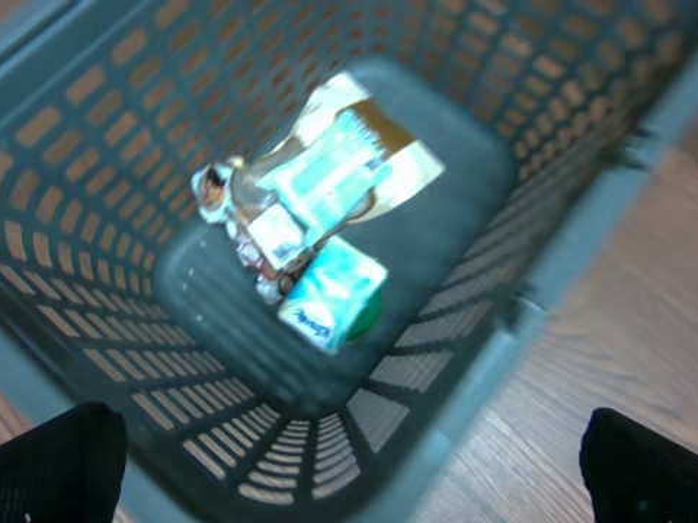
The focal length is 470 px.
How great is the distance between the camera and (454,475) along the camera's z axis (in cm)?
44.9

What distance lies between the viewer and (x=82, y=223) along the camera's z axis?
0.340 metres

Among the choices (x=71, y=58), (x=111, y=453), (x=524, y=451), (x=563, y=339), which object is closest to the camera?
(x=111, y=453)

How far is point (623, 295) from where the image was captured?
0.500 m

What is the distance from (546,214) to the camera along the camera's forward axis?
0.929ft

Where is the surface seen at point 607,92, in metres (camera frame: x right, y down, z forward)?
(0.193, -0.127, 0.352)

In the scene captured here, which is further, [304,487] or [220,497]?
[304,487]

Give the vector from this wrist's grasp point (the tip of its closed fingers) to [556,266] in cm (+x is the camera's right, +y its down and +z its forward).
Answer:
(9.6, -3.2, 12.1)

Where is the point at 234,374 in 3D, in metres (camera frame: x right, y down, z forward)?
(-0.102, 0.101, 0.424)

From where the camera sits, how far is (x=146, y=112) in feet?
1.097

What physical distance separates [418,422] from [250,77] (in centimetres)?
32.4

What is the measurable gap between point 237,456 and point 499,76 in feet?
1.278

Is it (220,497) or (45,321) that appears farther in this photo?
(45,321)

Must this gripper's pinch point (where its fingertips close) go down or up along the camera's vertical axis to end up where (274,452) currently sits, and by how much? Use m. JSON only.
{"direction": "down", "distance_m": 0.089}

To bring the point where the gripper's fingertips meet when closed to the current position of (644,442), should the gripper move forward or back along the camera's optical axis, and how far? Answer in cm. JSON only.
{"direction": "back", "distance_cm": 1.9}

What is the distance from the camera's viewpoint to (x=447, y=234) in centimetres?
47.9

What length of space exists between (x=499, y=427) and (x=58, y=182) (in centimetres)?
42.8

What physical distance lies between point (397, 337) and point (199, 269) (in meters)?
0.204

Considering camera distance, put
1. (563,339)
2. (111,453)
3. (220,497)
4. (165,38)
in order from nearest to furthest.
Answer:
(111,453), (220,497), (165,38), (563,339)

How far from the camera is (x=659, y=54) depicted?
305mm

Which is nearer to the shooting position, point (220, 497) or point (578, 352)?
point (220, 497)

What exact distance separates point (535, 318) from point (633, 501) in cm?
13.1

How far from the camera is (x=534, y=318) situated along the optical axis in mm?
206

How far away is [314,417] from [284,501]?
20.4 centimetres

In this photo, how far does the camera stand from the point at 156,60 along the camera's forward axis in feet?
1.023

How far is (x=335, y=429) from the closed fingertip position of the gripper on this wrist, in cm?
27.2

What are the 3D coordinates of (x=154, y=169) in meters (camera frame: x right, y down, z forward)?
(-0.157, -0.075, 0.381)
